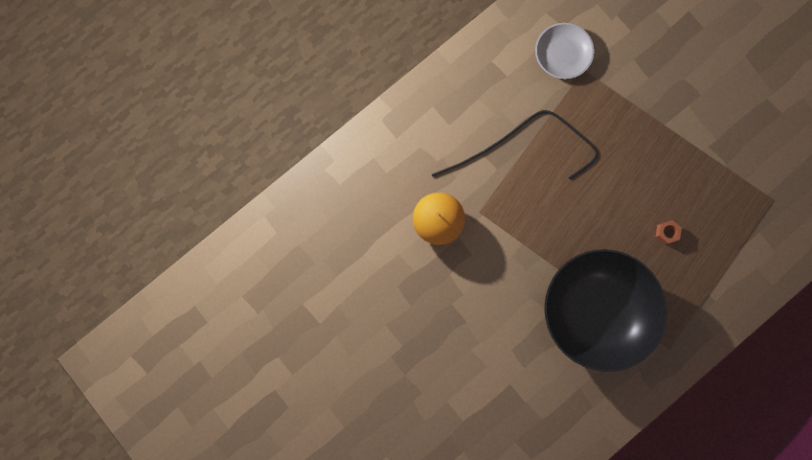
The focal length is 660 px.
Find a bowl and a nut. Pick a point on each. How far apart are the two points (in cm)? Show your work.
Bowl: pixel (605, 310), depth: about 102.7 cm
Nut: pixel (675, 232), depth: about 103.2 cm
Gap across the image: about 16.4 cm
Depth gap = 103.2 - 102.7 = 0.5 cm
Total distance = sqrt(gap across the image^2 + depth gap^2) = sqrt(16.4^2 + 0.5^2) = 16.4 cm
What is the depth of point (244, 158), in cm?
204.3
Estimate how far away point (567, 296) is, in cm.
102.9
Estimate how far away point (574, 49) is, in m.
1.080
